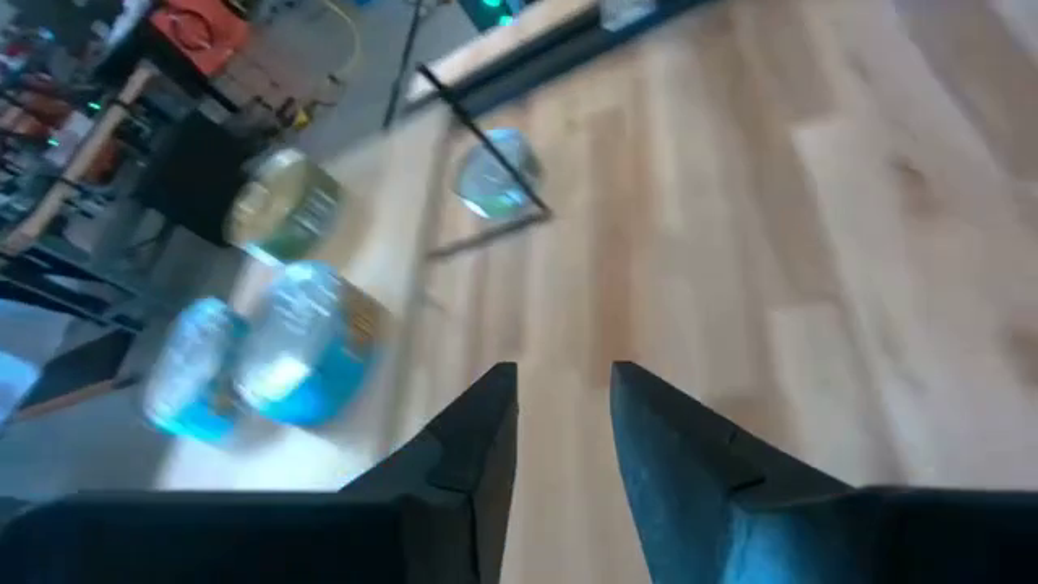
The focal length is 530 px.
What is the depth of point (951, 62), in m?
0.338
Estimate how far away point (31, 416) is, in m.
3.727
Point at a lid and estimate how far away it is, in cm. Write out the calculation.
Position in the image: (297, 322)
Endpoints: (240, 395), (335, 272)
Size in the image = sqrt((335 - 240)**2 + (395 - 272)**2) = 155 px
Physical size ~ 8.0 cm
Distance from the camera = focal length * physical size / size in the image = 530 * 8.0 / 155 = 27.4 cm
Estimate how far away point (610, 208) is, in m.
0.441
